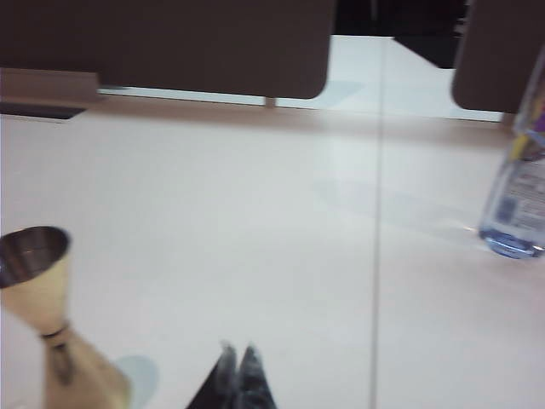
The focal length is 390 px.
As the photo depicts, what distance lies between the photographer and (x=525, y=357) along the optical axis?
0.27 metres

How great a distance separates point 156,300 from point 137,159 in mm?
272

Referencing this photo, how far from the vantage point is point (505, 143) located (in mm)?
575

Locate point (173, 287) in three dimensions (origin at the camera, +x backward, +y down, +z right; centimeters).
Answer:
(-33.1, 7.2, -8.9)

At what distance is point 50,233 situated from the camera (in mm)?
191

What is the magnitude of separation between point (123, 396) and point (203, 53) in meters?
0.57

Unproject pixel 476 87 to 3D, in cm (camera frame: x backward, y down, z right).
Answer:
(-60.6, -18.0, 31.0)

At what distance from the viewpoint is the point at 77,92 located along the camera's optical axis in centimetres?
73.1

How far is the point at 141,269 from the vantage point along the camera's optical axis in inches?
13.77

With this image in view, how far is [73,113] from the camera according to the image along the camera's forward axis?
0.69 m

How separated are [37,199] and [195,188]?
18.0 cm

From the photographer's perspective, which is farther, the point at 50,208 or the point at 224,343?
the point at 50,208

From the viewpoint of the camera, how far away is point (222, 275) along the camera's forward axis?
1.126ft

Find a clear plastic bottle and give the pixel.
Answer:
(517,187)

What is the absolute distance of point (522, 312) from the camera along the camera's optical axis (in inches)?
12.08

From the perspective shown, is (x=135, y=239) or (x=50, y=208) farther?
(x=50, y=208)

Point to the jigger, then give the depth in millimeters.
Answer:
(48, 323), 192 millimeters

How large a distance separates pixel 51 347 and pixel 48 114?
1.974 ft

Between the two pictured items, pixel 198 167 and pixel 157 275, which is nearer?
pixel 157 275
